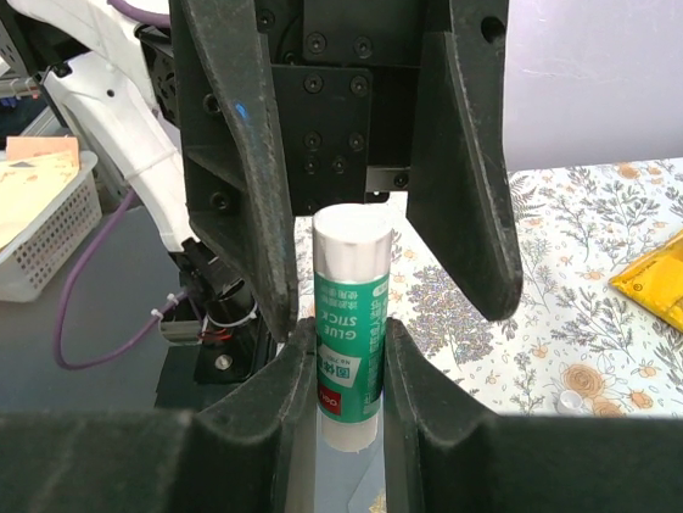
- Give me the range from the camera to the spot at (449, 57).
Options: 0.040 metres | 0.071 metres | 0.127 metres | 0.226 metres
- 0.127 metres
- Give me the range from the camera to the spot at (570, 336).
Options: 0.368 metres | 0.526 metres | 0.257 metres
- 0.526 metres
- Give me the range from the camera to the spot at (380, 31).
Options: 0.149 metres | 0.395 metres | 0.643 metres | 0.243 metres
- 0.149 metres
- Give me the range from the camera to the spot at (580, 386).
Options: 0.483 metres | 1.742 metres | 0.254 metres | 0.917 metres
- 0.483 metres
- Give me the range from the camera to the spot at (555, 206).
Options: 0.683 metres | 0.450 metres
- 0.683 metres
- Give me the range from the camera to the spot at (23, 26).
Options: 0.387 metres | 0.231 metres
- 0.387 metres
